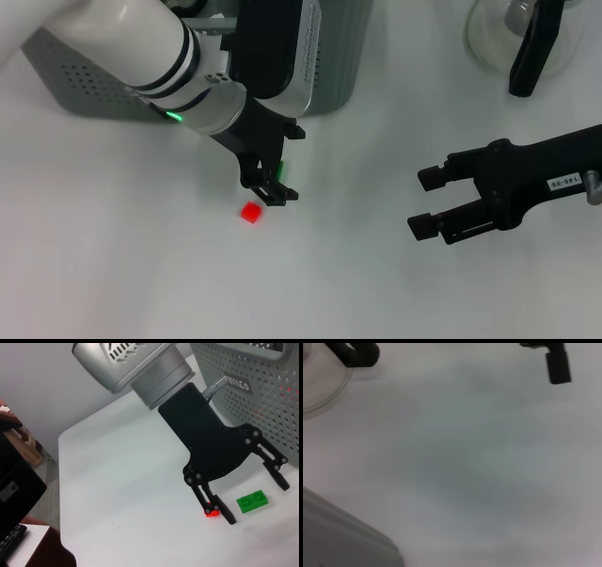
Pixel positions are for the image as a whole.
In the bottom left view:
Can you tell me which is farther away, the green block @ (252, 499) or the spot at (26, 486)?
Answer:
the spot at (26, 486)
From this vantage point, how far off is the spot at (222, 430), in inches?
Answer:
9.8 inches
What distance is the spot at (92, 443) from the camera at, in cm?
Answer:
62.9 centimeters
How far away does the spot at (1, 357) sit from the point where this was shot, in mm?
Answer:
654 millimeters
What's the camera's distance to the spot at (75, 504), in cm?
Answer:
49.1 centimeters
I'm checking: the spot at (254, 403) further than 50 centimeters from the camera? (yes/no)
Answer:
no
